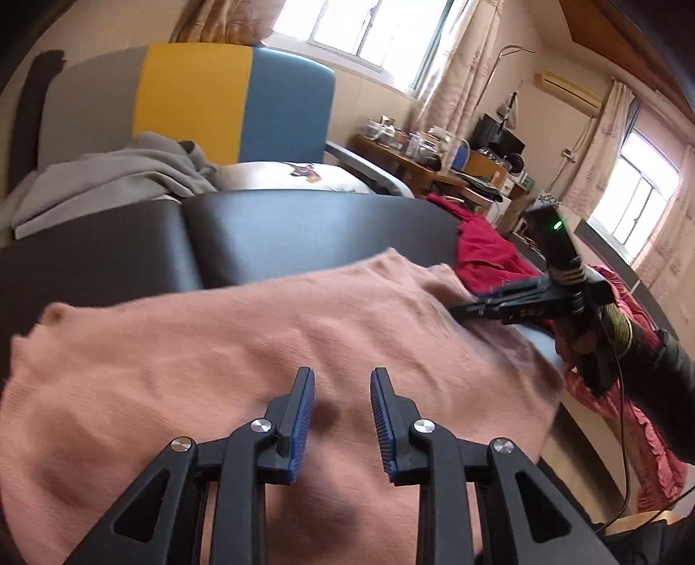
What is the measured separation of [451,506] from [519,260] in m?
0.631

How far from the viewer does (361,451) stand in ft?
0.421

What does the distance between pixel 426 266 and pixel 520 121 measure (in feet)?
9.931

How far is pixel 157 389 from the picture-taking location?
0.110 metres

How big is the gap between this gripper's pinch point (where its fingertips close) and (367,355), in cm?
4.5

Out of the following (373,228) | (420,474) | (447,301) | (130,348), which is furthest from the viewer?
(373,228)

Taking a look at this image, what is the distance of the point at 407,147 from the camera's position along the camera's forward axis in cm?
121.5

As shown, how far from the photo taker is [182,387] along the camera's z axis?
4.65 inches

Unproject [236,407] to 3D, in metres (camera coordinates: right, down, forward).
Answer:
(-0.054, 0.054, 0.122)

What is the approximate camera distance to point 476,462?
0.061 meters

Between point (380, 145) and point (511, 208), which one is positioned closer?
point (380, 145)

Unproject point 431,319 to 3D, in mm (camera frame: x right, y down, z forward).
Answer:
(80, 15, 226)

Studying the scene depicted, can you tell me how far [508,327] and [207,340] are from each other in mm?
287

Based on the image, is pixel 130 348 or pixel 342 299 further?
pixel 342 299

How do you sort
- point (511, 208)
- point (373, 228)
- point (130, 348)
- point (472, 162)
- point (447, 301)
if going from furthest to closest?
point (511, 208), point (472, 162), point (373, 228), point (447, 301), point (130, 348)

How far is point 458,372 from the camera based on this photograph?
190 mm

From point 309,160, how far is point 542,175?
270.6cm

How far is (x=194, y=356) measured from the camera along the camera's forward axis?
0.442ft

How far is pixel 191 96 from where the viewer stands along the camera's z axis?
1.791ft

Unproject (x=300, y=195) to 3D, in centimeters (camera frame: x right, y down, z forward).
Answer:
(-7.6, -19.4, 45.7)

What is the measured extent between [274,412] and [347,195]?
20.17 inches

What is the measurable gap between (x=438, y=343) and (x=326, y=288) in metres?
0.101

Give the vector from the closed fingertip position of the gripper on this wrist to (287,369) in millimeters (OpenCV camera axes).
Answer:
(-31, 4, 17)

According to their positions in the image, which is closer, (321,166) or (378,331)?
(378,331)

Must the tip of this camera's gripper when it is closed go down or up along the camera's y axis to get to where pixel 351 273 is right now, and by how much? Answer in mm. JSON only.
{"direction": "up", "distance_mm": 61}

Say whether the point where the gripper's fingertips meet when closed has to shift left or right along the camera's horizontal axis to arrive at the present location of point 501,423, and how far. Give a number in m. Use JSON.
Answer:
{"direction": "right", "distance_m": 0.129}

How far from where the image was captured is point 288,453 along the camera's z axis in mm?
67
